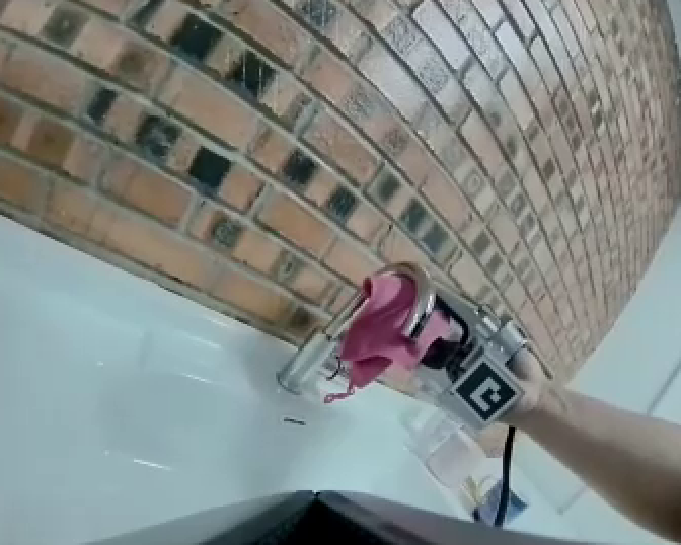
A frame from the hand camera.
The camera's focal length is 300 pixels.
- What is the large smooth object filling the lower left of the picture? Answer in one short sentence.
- It is a glossy white basin that looks like a bathtub.
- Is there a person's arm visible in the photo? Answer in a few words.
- Yes, an arm is visible.
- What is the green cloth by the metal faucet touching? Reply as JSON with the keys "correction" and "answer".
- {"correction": "The cloth is pink, not green.", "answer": "The pink cloth is touching the metal faucet."}
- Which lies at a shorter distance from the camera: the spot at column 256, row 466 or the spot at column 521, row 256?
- The spot at column 256, row 466
